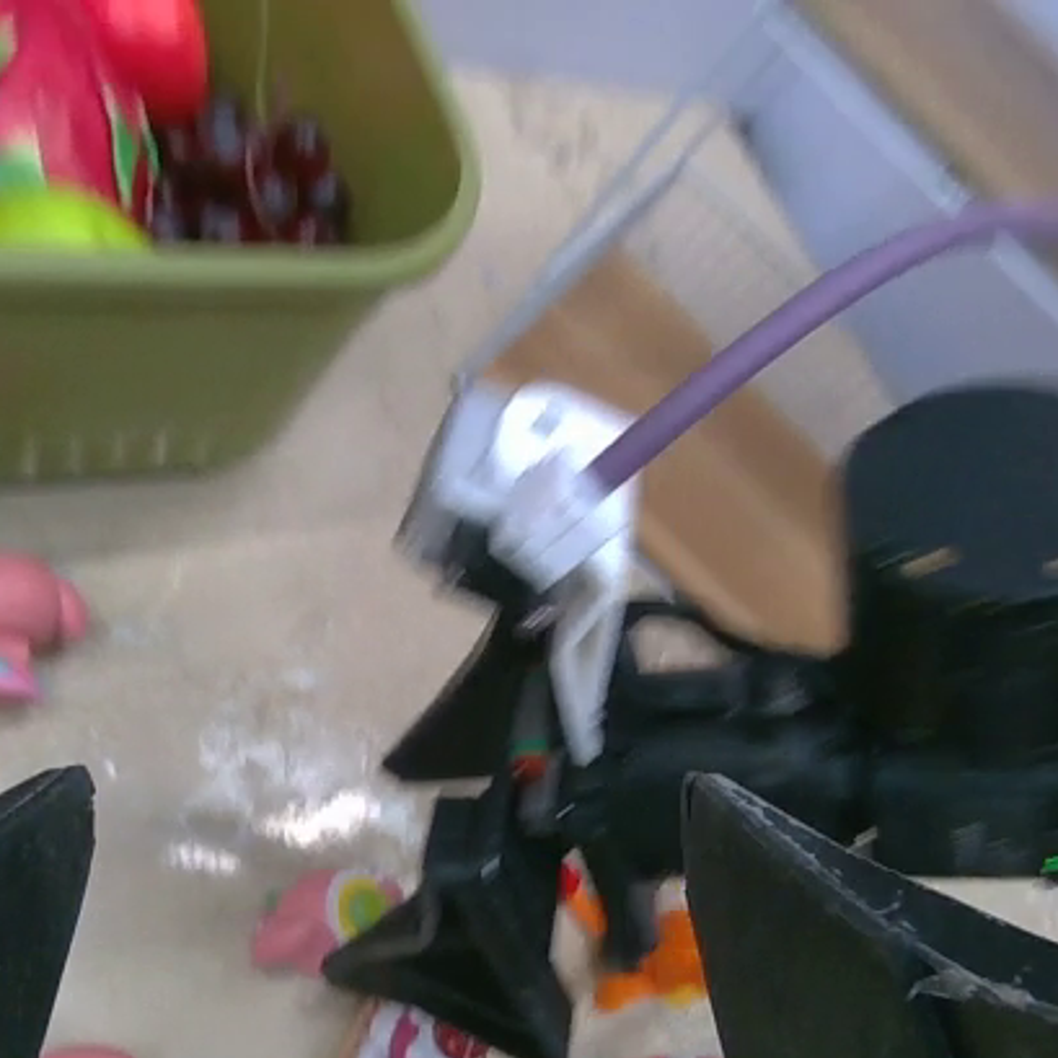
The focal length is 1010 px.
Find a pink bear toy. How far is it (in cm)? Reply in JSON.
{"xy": [11, 609], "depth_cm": 36.0}
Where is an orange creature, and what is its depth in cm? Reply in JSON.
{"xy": [671, 976], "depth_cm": 42.1}
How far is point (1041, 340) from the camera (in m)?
0.71
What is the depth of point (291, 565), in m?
0.46
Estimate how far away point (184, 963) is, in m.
0.37
